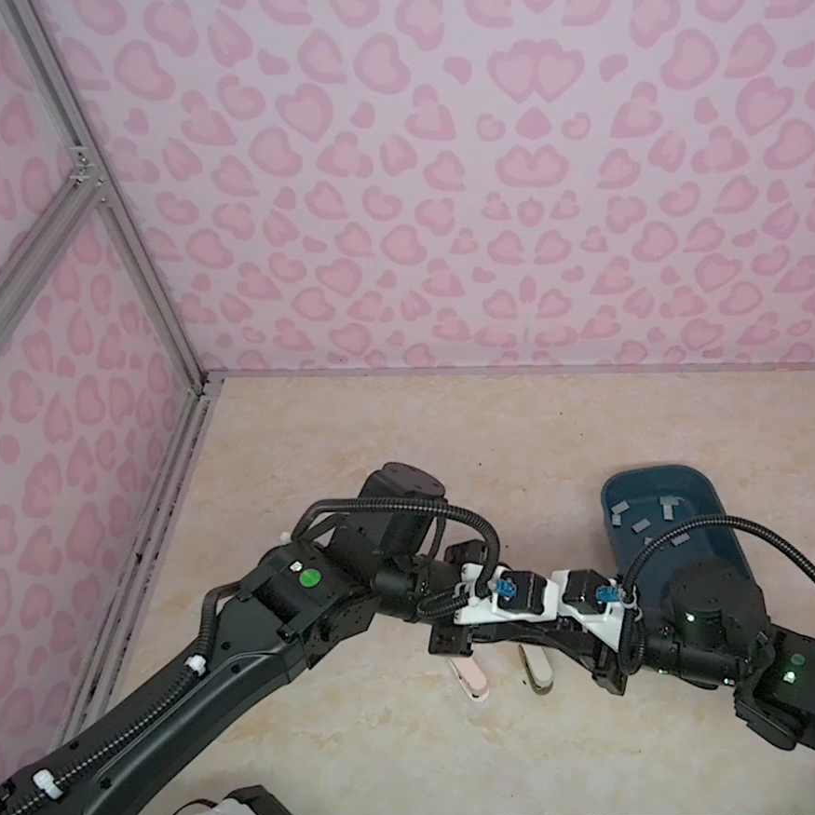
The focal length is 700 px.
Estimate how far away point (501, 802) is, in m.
0.801
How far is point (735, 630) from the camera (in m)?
0.556
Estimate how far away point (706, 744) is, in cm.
83.8
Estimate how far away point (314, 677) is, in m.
0.891
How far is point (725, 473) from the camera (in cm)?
109.7
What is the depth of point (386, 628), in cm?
93.2
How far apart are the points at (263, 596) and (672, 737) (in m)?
0.568
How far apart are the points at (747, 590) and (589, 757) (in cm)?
38.9
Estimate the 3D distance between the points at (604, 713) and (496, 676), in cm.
14.1
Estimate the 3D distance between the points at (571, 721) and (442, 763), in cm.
16.3
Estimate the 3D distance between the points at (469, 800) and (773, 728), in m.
0.398
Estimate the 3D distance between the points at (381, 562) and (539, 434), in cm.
62.6
